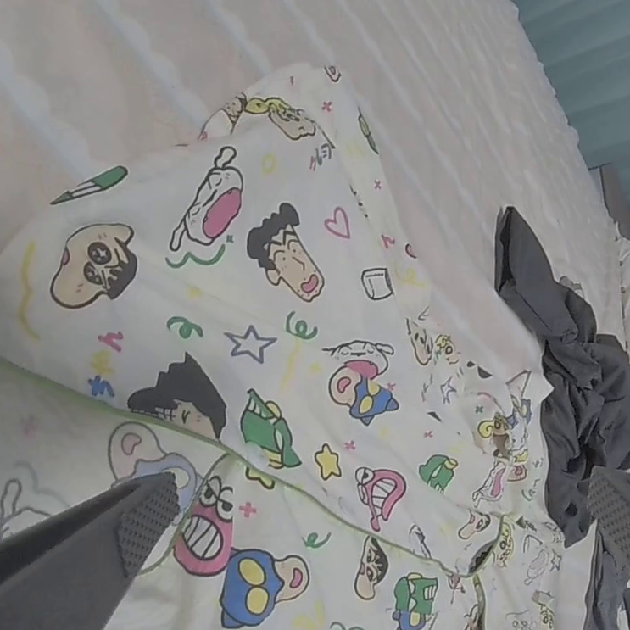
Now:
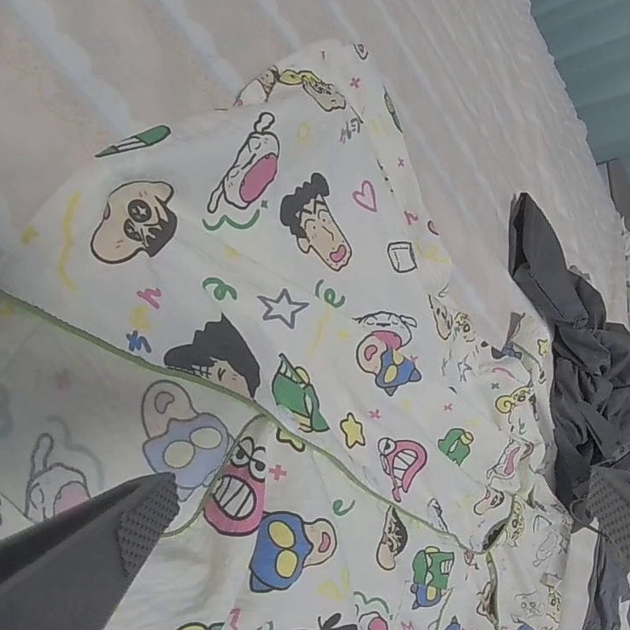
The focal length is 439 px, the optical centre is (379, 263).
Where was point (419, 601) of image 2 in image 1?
[402, 627]
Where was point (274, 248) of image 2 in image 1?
[241, 282]
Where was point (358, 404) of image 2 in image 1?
[332, 435]
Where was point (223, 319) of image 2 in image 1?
[187, 359]
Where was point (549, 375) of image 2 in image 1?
[538, 391]
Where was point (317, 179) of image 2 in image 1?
[286, 209]
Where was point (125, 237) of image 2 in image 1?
[85, 281]
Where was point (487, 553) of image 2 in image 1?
[475, 575]
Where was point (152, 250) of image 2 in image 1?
[113, 293]
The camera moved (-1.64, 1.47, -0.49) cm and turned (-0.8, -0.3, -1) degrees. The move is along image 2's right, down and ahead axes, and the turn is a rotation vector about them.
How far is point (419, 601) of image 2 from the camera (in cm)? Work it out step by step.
Same point in image 1: (402, 627)
Lens distortion: too large to triangulate
Estimated depth ≈ 27.6 cm
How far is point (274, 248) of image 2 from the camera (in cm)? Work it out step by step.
Same point in image 1: (241, 282)
Lens distortion: small
Without the rotation = (241, 282) rotated by (0.8, 0.3, 1) degrees = (243, 273)
Parallax in x = 243 - 274 = -31 px
Pixels from centre = 243 - 379 = -136 px
Depth = (focal length · move right - pixels from centre · move ahead) / parallax = (439 · (-1.64) - (-136) · (-0.49)) / (-31) = (-719.96 - 66.64) / (-31) = -786.6 / (-31) = 25.4 cm
